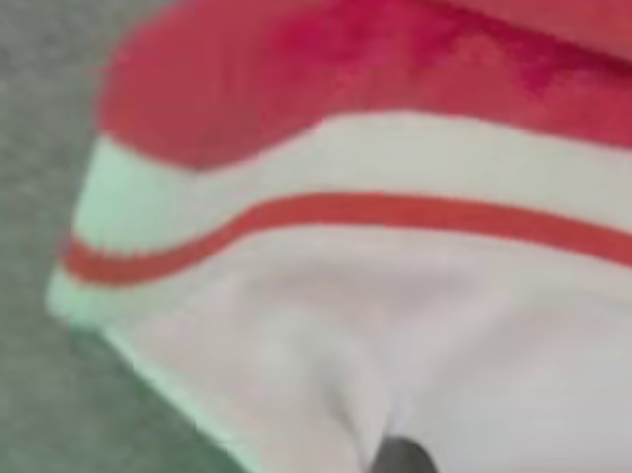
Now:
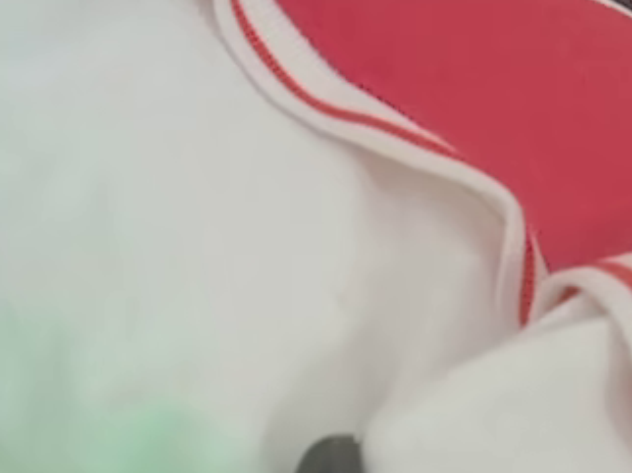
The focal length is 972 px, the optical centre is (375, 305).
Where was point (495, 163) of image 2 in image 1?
out of view
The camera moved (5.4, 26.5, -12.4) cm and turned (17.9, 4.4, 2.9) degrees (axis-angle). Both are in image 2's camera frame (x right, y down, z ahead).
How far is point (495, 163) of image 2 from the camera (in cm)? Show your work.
In image 1: out of view, so can't triangulate
Depth ≈ 18.7 cm
